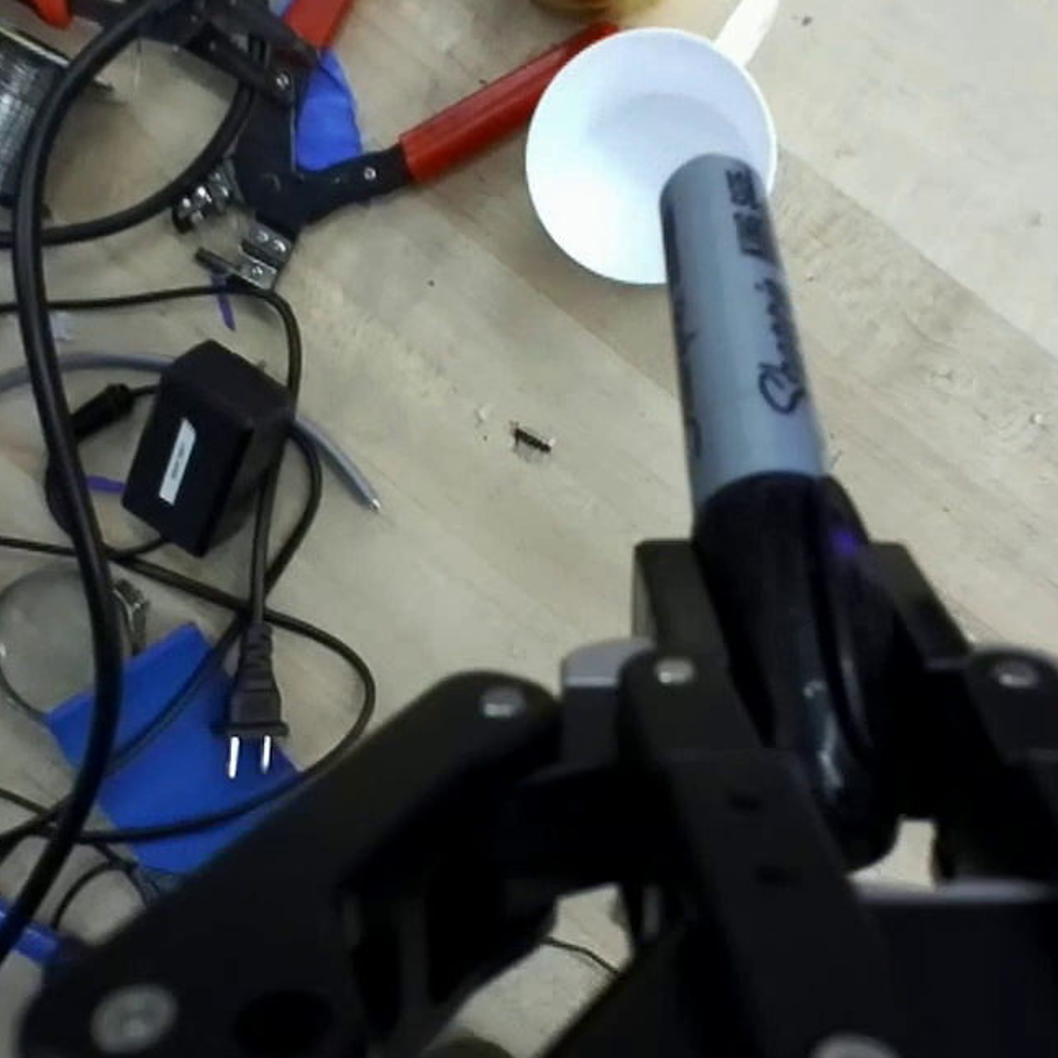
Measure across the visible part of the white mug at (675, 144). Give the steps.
Actual span ~ 7.3 cm
Opposite edges: (531, 197), (770, 110)
Apparent span = sqrt((770 - 531)**2 + (197 - 110)**2) = 254 px
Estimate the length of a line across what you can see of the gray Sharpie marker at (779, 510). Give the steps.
Actual span ~ 2.2 cm
Opposite edges: (690, 537), (843, 492)
Apparent span = sqrt((843 - 690)**2 + (537 - 492)**2) = 159 px
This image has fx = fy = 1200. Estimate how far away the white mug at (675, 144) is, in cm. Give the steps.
Distance = focal length * actual span / apparent span = 1200 * 7.3 / 254 = 34.5 cm
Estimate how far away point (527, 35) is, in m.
0.429
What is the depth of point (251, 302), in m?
0.456
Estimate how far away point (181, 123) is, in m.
0.452
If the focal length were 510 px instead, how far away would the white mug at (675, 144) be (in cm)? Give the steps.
Distance = focal length * actual span / apparent span = 510 * 7.3 / 254 = 14.7 cm
